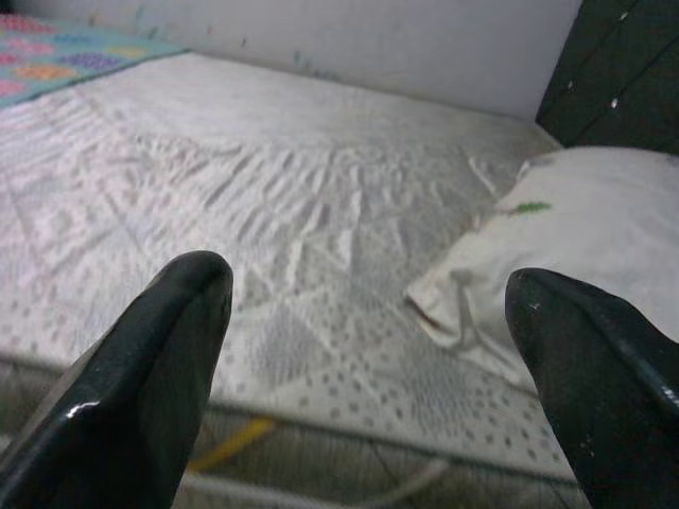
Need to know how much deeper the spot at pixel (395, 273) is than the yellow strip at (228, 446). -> 205 millimetres behind.
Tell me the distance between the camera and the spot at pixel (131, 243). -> That's 496 millimetres.
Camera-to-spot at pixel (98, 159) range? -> Somewhere near 660 millimetres.
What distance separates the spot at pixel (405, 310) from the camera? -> Its depth is about 483 millimetres.
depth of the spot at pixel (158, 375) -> Looks like 63 millimetres.
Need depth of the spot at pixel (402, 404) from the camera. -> Roughly 371 millimetres from the viewpoint.
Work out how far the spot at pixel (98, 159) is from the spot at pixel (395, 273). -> roughly 487 millimetres
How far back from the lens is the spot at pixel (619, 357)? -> Roughly 65 millimetres.
